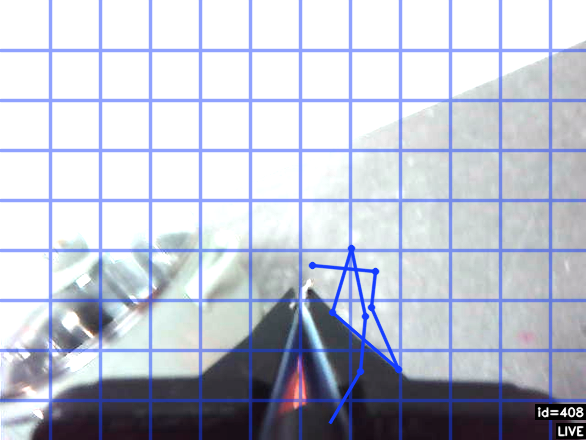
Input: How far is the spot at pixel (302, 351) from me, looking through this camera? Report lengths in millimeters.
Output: 112
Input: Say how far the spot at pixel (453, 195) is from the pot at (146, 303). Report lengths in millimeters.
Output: 350
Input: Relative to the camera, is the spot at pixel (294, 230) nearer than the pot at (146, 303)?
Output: No
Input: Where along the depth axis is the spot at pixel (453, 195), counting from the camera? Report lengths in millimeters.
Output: 482
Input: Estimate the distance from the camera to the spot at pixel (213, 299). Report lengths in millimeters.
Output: 362
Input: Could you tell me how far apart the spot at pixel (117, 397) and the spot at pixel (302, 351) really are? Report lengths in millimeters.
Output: 64
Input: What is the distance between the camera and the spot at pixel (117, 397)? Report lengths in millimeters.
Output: 54
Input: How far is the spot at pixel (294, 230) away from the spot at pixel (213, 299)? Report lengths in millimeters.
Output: 258
